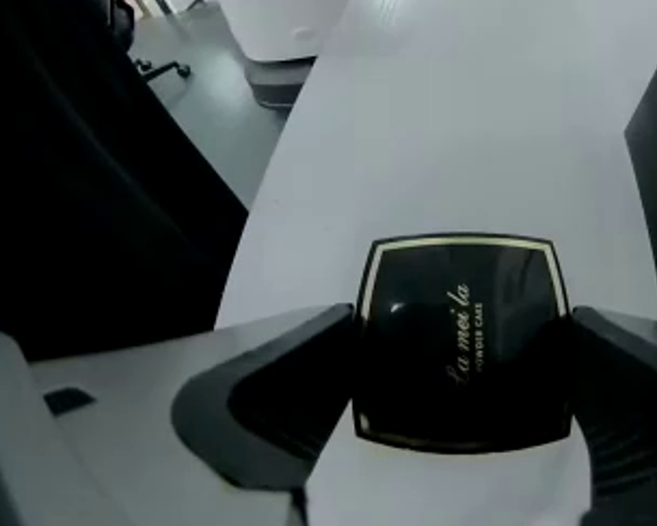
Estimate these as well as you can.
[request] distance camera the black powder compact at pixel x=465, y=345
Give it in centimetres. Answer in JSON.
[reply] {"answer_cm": 9.8}
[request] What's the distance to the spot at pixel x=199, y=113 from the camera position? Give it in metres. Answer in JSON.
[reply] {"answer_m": 1.426}
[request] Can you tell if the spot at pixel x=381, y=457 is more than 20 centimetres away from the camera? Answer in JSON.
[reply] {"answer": false}
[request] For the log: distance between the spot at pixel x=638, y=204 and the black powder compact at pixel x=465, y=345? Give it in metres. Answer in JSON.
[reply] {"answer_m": 0.094}
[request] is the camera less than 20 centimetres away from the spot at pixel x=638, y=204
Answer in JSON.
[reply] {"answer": true}
